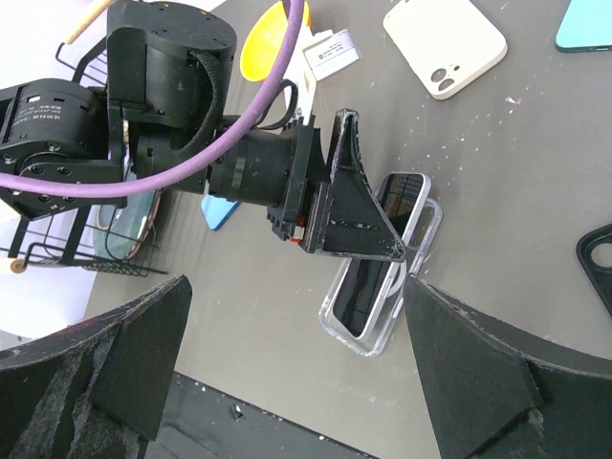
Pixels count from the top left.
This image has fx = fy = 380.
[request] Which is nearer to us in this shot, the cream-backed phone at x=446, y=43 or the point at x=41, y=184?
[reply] point at x=41, y=184
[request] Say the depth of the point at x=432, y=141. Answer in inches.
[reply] 14.1
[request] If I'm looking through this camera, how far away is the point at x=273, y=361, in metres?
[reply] 0.406
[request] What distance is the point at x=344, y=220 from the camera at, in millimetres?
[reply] 266
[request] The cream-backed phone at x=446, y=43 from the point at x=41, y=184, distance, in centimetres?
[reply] 37.4
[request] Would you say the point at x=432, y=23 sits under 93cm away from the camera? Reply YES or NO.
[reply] YES
